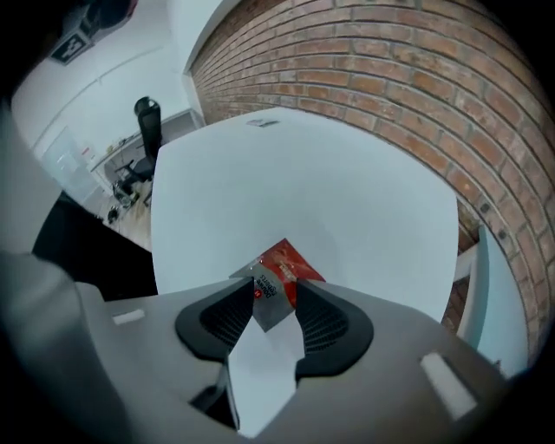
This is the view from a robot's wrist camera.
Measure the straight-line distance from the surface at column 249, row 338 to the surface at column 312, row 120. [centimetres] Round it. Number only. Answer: 56
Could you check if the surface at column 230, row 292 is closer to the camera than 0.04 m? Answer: No
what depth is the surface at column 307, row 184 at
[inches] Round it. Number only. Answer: 7
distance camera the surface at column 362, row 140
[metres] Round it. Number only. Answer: 0.28
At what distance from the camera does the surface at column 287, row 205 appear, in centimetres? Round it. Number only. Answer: 16
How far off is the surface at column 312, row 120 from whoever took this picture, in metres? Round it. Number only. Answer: 0.38
